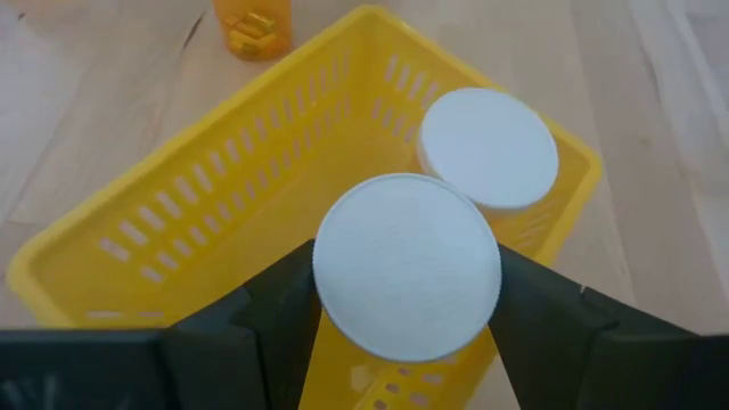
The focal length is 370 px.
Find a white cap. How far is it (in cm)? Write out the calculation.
Position in the image: (408, 261)
Edges: (313, 268), (500, 268)
Size in pixels = 500 - 313 = 187 px
Actual size ≈ 4.6 cm
Depth = focal length × actual size / size in pixels = 370 × 4.6 / 187 = 9.1 cm
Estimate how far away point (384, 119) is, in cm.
18.5
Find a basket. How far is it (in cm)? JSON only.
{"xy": [221, 203], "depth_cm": 14.4}
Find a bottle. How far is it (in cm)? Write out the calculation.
Position in the image: (254, 21)
Edges: (222, 30), (291, 30)
Size in pixels = 291 - 222 = 69 px
Actual size ≈ 3.5 cm
Depth = focal length × actual size / size in pixels = 370 × 3.5 / 69 = 18.8 cm
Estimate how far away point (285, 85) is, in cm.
13.6
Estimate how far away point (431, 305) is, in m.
0.093
